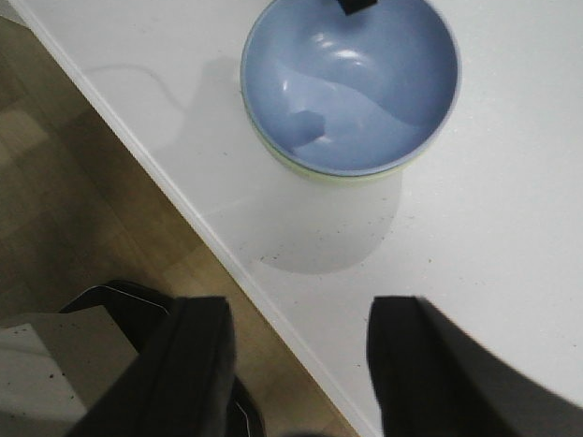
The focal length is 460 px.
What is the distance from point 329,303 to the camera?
31.3cm

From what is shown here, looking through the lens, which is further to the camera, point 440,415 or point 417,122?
point 417,122

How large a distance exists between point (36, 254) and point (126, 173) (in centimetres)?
29.8

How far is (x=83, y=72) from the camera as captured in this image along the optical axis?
0.370 metres

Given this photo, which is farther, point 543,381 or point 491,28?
point 491,28

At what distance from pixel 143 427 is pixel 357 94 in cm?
30.5

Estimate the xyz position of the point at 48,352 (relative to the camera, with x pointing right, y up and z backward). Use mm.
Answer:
(-348, -191, -670)

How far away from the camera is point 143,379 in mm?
82

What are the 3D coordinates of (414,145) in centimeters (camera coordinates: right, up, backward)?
(7.9, 4.7, -29.5)

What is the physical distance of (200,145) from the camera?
0.351 m

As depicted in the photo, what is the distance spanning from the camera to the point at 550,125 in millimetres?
359

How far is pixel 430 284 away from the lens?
1.043ft

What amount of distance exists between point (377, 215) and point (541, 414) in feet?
0.880

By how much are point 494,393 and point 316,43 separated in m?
0.299

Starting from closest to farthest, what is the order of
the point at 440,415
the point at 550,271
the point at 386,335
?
the point at 440,415 → the point at 386,335 → the point at 550,271

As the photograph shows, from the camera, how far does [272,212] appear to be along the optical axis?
0.334 m

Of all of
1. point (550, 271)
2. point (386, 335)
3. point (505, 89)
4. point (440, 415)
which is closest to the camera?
point (440, 415)

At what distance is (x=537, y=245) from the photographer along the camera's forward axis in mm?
328

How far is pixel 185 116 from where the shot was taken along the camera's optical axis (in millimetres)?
358

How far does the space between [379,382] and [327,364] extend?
209mm

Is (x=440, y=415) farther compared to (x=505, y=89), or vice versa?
(x=505, y=89)

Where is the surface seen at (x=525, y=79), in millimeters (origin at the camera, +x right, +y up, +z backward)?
(188, 112, -372)

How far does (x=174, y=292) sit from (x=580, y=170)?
3.116ft
